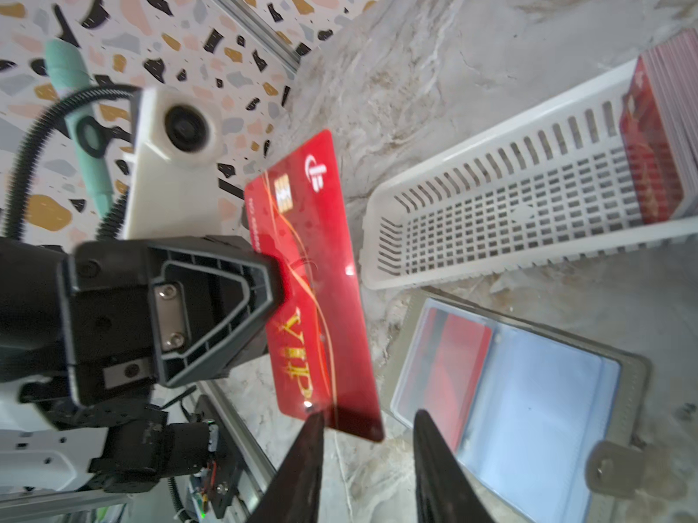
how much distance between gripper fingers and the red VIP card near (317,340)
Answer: It's 31mm.
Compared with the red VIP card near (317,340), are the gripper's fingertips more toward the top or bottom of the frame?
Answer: The gripper's fingertips are closer to the bottom edge than the red VIP card near (317,340).
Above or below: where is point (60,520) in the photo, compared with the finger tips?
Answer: In the photo, point (60,520) is below the finger tips.
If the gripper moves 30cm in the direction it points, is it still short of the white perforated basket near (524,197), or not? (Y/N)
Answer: N
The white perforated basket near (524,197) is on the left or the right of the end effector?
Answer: Right, as far as I can tell.
